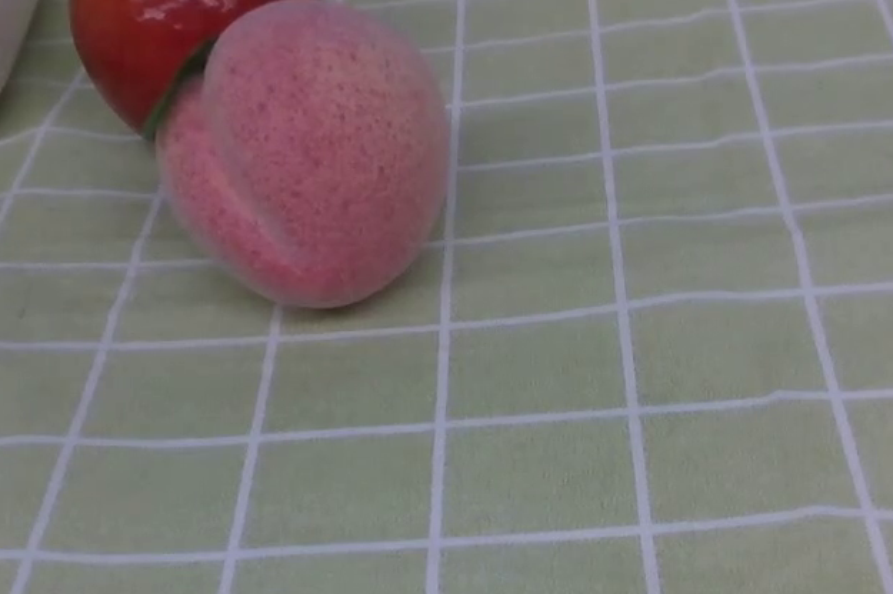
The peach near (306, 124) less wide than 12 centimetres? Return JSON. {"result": true}
